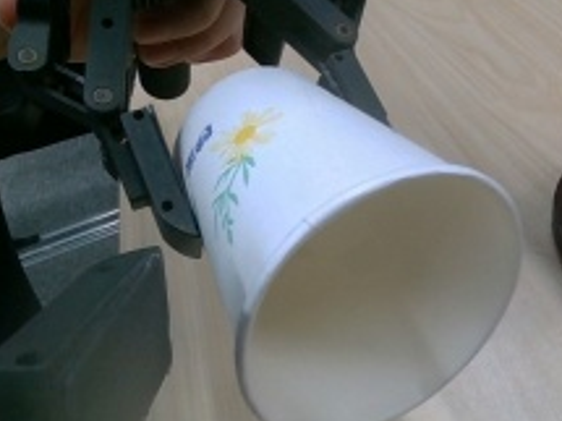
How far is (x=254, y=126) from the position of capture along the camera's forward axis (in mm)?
132

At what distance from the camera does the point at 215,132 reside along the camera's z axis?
0.142 metres

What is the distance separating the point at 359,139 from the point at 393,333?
0.048 metres

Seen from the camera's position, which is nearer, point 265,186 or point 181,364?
point 265,186

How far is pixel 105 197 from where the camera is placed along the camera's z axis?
147.5 centimetres

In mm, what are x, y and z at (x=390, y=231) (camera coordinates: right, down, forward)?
(23, 4, 117)

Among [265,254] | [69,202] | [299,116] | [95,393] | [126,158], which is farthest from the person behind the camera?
[69,202]

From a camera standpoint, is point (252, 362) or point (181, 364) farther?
point (181, 364)

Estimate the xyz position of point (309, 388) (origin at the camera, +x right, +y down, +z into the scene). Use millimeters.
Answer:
(6, 39, 122)

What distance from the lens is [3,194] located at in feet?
5.267

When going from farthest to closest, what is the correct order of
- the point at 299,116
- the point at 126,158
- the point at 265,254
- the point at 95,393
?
the point at 126,158
the point at 299,116
the point at 265,254
the point at 95,393

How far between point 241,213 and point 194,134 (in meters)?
0.046

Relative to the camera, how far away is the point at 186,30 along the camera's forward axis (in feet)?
0.743

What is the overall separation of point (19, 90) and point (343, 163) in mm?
332

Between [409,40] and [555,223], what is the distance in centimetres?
20.2

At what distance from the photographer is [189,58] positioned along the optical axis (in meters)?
0.252

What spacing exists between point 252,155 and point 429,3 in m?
0.353

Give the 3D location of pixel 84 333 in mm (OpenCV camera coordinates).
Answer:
(-23, 15, 69)

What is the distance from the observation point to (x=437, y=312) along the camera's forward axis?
131 millimetres

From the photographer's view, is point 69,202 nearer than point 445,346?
No

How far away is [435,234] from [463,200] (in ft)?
0.040

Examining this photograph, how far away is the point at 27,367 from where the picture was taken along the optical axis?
0.062 metres

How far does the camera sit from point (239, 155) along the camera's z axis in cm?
12.7
